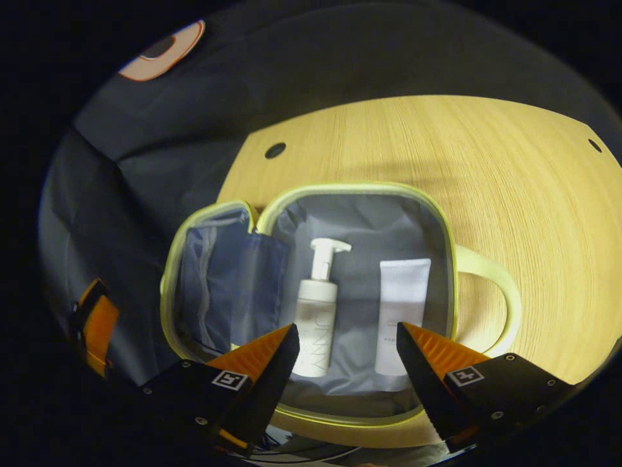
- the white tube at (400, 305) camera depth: 18.6 cm.
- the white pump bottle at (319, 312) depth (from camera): 19.8 cm.
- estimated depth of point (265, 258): 24.5 cm.
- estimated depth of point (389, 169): 30.4 cm.
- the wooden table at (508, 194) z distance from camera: 20.5 cm.
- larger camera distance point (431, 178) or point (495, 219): Point (431, 178).
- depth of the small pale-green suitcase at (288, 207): 27.3 cm.
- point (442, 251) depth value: 16.9 cm.
